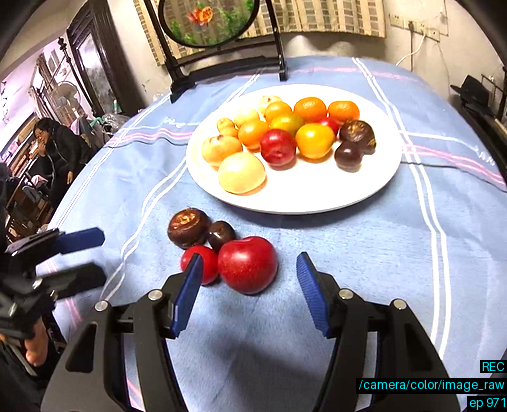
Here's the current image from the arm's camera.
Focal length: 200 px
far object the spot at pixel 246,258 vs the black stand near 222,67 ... The black stand near 222,67
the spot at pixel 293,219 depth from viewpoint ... 0.165m
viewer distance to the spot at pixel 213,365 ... 0.105m
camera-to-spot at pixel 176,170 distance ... 0.262m
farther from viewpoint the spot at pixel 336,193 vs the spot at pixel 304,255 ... The spot at pixel 336,193
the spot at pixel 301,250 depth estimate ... 0.149m
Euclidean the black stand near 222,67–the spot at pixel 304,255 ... 0.583m
